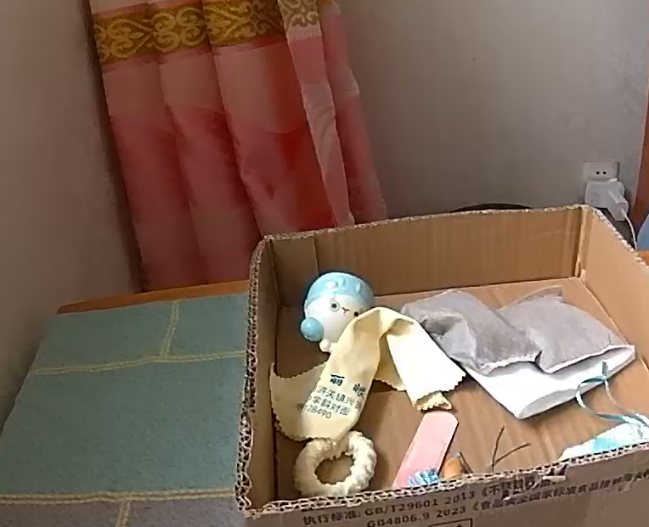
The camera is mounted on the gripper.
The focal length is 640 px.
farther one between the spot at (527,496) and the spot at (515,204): the spot at (515,204)
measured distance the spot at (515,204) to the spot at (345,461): 1.07 meters
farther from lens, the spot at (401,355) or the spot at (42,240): the spot at (42,240)
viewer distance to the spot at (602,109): 1.21 meters
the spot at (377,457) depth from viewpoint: 0.33 meters
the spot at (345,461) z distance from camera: 0.33 meters
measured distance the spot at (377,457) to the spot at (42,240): 0.39 meters
